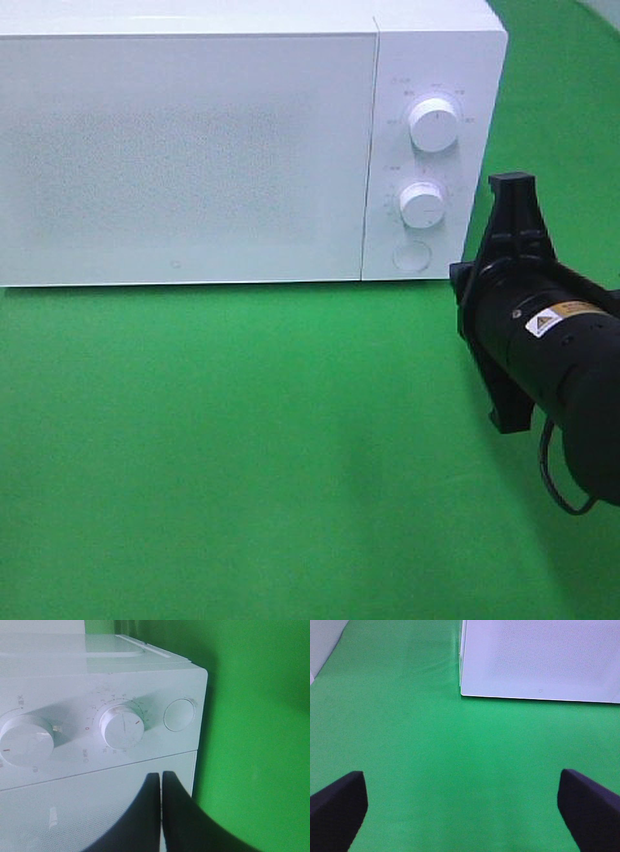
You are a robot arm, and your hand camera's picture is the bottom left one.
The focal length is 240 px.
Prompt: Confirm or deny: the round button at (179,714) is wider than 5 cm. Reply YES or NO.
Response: NO

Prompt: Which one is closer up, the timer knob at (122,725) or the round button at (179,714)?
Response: The timer knob is closest.

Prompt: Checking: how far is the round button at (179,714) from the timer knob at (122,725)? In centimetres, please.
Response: Best guess: 6.5 cm.

